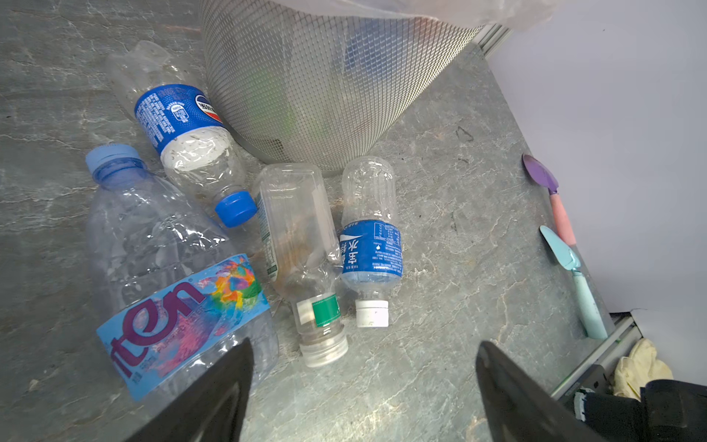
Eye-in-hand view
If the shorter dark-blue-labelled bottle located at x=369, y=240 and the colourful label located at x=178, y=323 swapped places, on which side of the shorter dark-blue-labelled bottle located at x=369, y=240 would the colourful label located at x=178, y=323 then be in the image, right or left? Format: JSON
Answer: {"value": "right"}
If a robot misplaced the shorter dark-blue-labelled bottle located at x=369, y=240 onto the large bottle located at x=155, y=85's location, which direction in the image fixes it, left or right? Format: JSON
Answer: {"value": "right"}
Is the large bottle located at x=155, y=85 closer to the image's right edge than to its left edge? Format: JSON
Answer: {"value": "no"}
